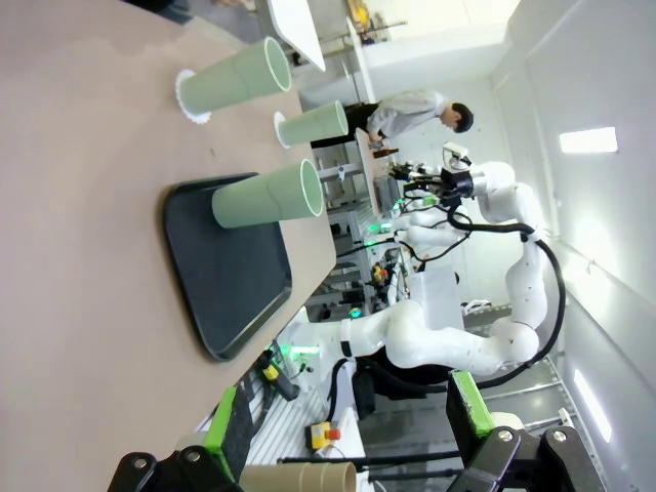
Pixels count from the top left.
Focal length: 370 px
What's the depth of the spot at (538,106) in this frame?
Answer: Roughly 342 cm
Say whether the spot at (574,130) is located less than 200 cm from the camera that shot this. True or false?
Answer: False
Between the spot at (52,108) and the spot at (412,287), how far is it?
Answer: Roughly 250 cm
